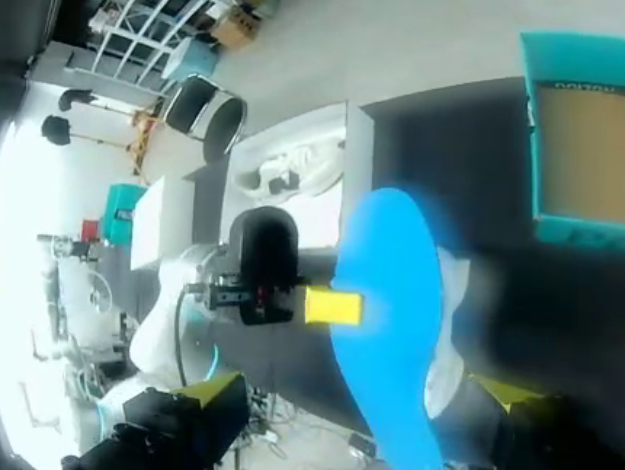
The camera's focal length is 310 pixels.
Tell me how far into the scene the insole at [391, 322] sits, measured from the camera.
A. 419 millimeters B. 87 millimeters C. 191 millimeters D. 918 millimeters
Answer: C
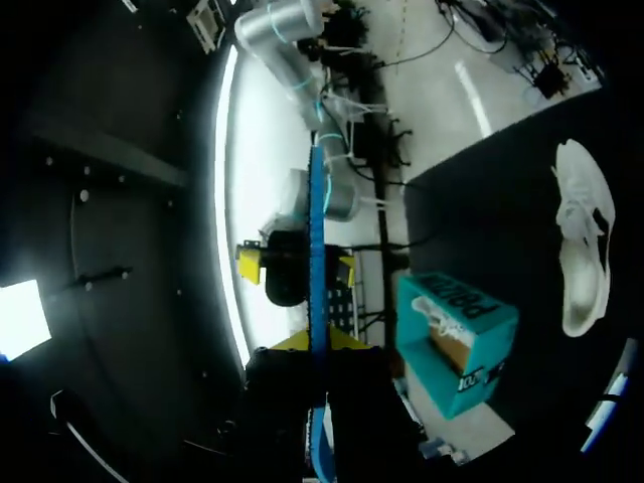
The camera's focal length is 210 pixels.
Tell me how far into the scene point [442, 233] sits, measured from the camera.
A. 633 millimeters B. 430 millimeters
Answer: A
